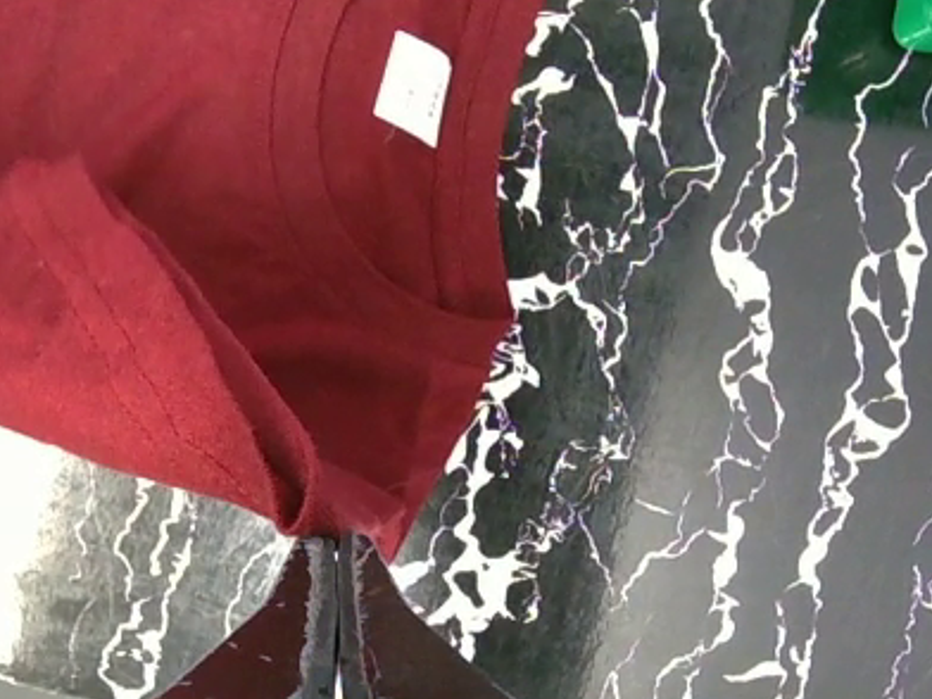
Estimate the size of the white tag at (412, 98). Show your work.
Actual span ~ 3.2 cm
Edges: (404, 128), (429, 44)
Span in the image = sqrt((429 - 404)**2 + (128 - 44)**2) = 88 px
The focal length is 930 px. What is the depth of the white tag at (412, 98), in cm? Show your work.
Distance from the camera = focal length * actual span / span in the image = 930 * 3.2 / 88 = 33.8 cm
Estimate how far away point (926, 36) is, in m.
0.320
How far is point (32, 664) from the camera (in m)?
0.397
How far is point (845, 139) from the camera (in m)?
0.344
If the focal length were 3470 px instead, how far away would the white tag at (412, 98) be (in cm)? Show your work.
Distance from the camera = focal length * actual span / span in the image = 3470 * 3.2 / 88 = 126.2 cm
